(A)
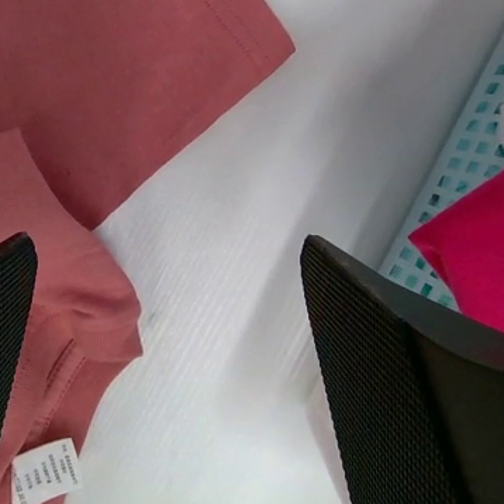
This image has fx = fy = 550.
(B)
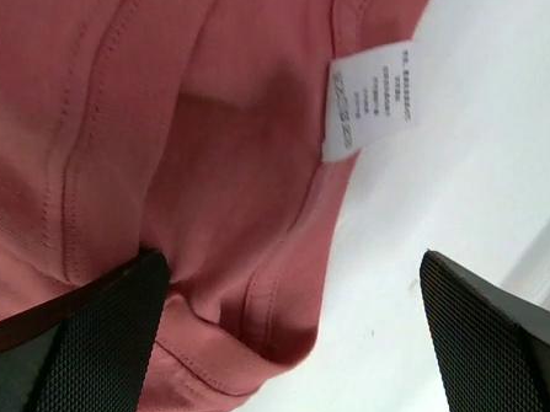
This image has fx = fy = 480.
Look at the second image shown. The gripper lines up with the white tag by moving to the right.
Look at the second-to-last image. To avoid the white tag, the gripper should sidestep right.
